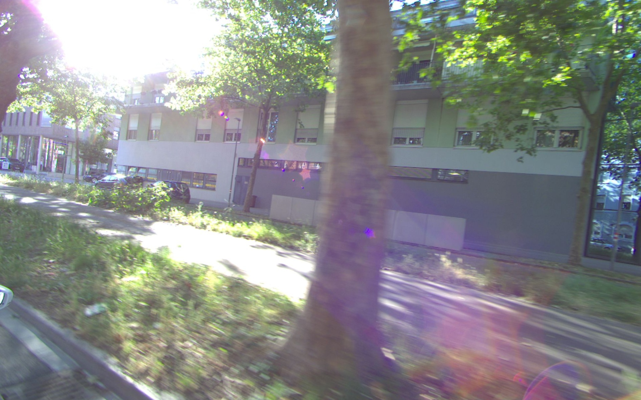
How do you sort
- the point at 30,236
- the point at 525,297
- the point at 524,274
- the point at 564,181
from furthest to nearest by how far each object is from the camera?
the point at 564,181
the point at 524,274
the point at 30,236
the point at 525,297

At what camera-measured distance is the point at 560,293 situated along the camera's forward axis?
224 inches

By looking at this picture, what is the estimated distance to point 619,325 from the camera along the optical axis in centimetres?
463

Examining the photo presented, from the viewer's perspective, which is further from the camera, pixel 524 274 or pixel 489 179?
pixel 489 179

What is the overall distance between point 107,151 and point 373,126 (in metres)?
64.8

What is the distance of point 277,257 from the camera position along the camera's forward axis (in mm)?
6699

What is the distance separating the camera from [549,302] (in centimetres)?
538

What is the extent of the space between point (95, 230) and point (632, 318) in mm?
9393

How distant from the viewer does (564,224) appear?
16056 millimetres

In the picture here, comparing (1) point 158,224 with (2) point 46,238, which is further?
(1) point 158,224

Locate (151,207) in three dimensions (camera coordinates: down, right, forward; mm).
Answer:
(-39, -6356, 12294)

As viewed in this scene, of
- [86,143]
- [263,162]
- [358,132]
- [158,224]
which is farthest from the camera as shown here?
[86,143]

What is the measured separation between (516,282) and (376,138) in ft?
17.1

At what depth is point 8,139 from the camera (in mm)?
55486

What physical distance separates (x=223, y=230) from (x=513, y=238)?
15.0 metres

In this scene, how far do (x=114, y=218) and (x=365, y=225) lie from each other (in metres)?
9.61

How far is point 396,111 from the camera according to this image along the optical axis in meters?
2.17

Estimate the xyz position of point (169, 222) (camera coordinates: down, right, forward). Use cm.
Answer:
(39, -467, 1006)

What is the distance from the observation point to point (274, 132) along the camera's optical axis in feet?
84.6

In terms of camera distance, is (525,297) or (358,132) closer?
(358,132)

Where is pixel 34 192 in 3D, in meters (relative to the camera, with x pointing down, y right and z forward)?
(-0.72, -12.89, 14.80)

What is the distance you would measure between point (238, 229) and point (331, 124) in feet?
23.4

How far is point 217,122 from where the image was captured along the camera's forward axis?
2905 cm
